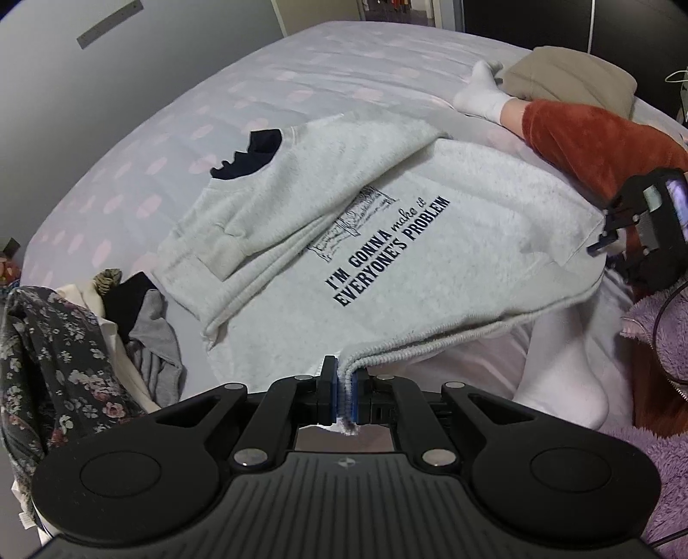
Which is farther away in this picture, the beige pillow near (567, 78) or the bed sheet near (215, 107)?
bed sheet
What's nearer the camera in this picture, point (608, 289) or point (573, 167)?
point (608, 289)
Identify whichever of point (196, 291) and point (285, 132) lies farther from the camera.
point (285, 132)
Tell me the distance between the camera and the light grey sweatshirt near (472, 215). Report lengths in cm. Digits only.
38.2
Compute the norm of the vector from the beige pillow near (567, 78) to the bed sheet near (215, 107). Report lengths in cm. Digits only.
91.7
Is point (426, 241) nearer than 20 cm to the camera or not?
No
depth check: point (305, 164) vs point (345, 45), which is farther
point (345, 45)
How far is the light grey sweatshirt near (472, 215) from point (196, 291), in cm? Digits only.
37.4
